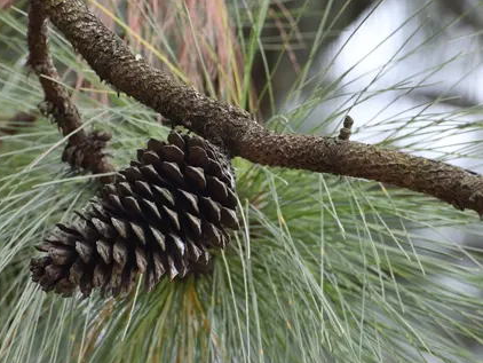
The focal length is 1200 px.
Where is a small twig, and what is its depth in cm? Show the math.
Location: (64, 105)
Edge pixels: (30, 7), (103, 181)
Apparent size = √((103 − 30)² + (181 − 7)²) = 189 px
Actual size ≈ 7.7 cm
Distance from the camera = focal length × actual size ÷ apparent size = 1200 × 7.7 ÷ 189 = 48.9 cm
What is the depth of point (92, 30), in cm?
43.1
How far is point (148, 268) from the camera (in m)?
0.423
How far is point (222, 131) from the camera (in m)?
0.426
